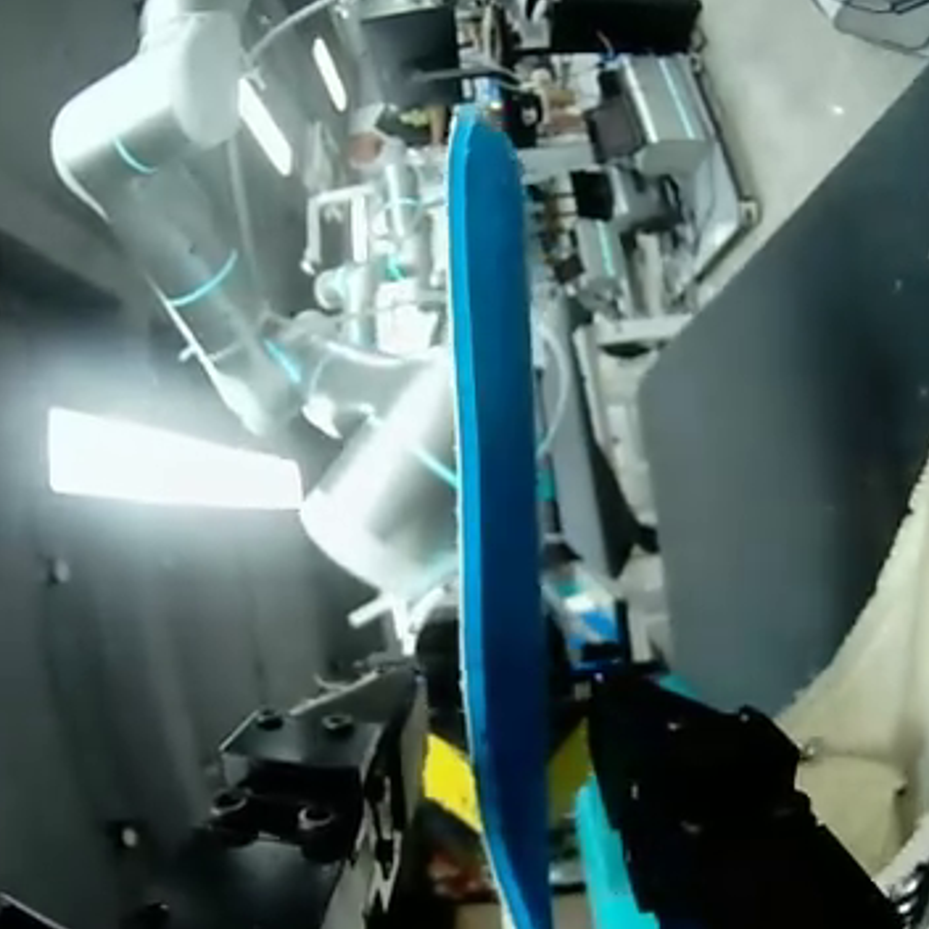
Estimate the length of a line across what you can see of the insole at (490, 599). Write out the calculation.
True size ~ 1.1 cm
Opposite edges: (459, 601), (541, 597)
Size in pixels = sqrt((541 - 459)**2 + (601 - 597)**2) = 82 px
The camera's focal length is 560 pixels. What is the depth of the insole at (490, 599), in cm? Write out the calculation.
Distance from the camera = focal length * true size / size in pixels = 560 * 1.1 / 82 = 7.5 cm
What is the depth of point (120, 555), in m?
2.513
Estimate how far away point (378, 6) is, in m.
3.652
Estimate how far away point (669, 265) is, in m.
2.278
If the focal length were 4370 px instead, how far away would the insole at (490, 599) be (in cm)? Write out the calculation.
Distance from the camera = focal length * true size / size in pixels = 4370 * 1.1 / 82 = 58.6 cm
